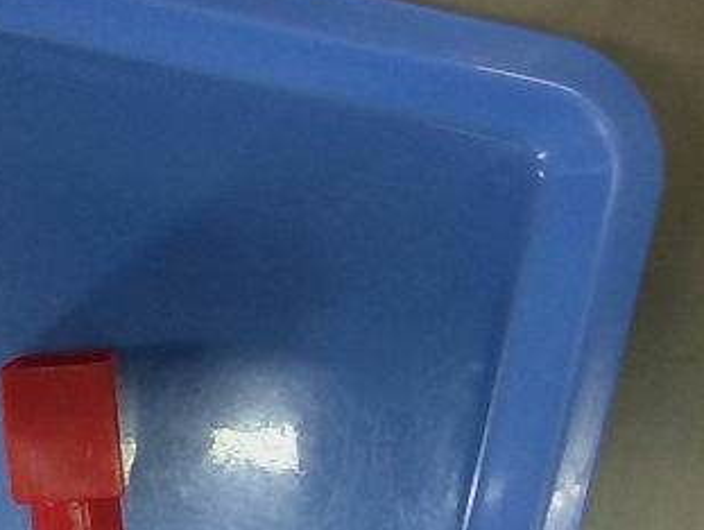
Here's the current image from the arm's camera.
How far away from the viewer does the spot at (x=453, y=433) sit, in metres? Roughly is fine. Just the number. 0.32
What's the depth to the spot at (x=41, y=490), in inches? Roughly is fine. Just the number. 11
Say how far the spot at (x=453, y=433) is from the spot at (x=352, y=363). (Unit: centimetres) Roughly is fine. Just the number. 4
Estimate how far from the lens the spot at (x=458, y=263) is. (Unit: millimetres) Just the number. 321
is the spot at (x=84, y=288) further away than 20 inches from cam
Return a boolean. False
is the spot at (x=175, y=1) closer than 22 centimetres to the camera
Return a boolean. False
